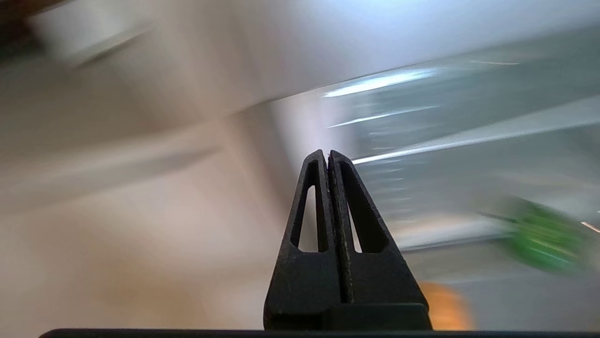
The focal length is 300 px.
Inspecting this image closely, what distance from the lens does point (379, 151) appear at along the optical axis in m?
0.443

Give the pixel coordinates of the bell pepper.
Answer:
(543, 241)

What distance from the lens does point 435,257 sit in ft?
1.647

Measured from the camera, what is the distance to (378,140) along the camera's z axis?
0.432 m

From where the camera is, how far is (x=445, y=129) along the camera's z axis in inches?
17.05
